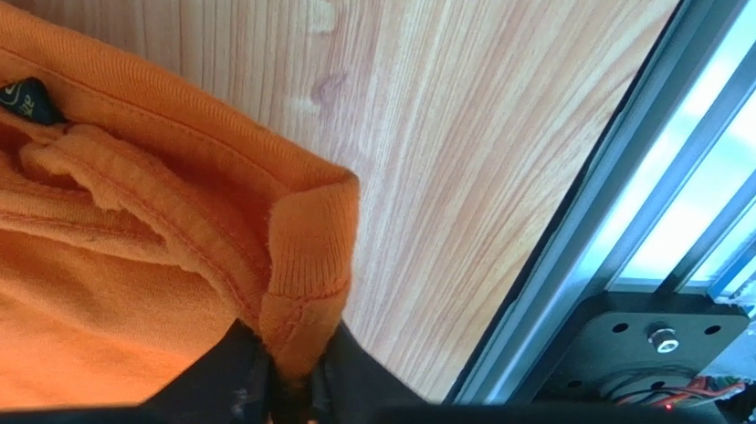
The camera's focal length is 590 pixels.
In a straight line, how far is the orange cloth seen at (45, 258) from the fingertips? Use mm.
Close to 68 mm.

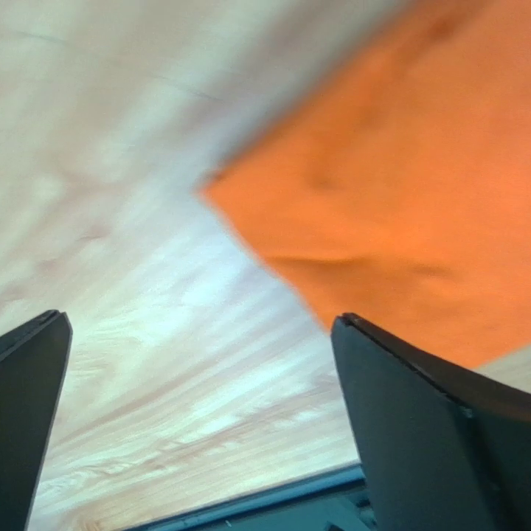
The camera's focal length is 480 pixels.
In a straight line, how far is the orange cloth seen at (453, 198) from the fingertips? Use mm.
Close to 159 mm.

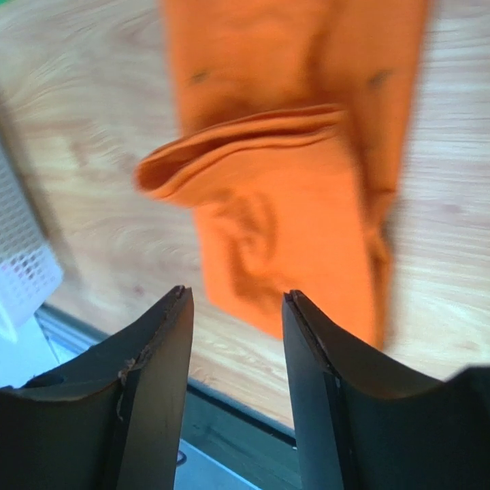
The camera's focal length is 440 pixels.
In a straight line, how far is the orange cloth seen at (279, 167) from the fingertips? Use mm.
Close to 137 mm.

